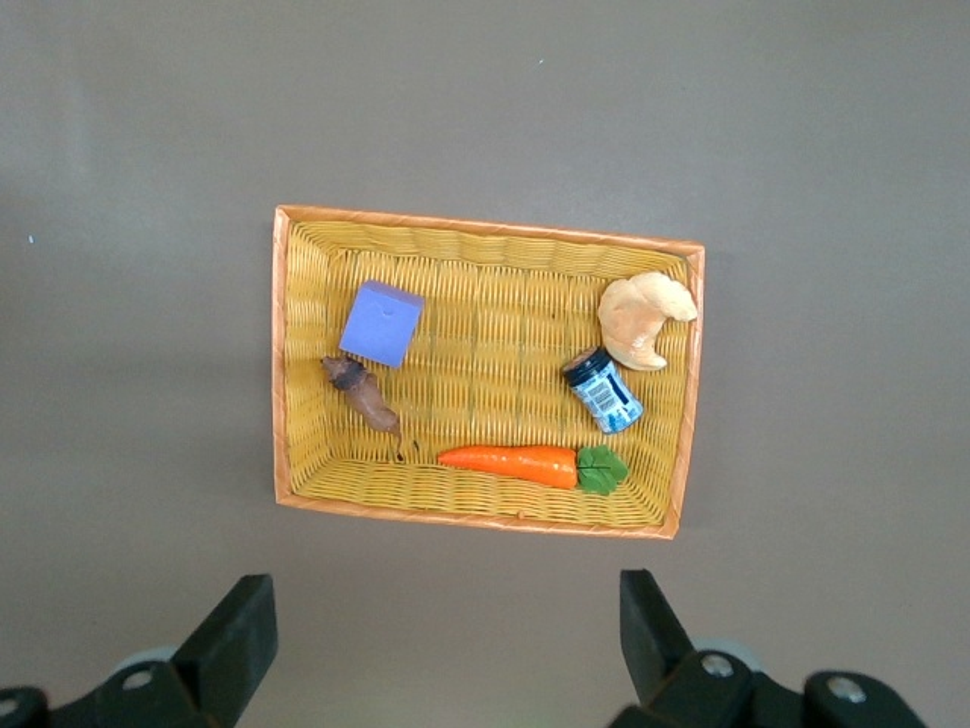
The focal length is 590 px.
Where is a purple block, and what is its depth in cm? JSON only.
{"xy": [385, 311], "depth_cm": 52.7}
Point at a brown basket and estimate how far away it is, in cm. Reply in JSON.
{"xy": [510, 291], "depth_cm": 59.4}
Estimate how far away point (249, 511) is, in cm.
62.1
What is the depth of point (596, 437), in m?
0.609
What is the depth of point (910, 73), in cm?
56.9
